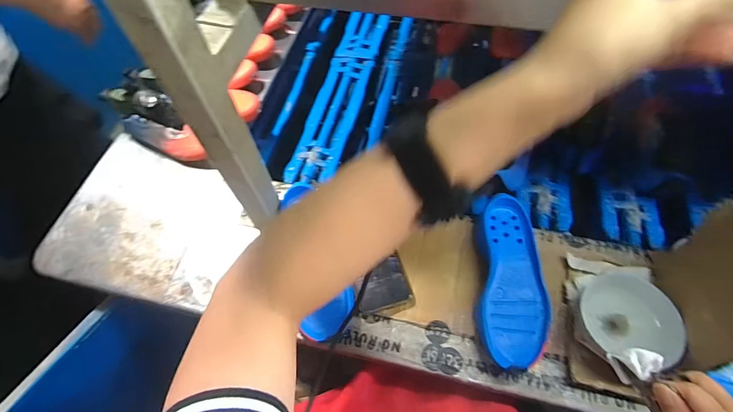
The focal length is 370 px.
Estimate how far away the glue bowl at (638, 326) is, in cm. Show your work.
Opposite edges: (579, 328), (686, 328)
Physical size ≈ 13.2 cm
Size in the image = 686 - 579 = 107 px
Distance from the camera = focal length · physical size / size in the image = 370 · 13.2 / 107 = 45.6 cm
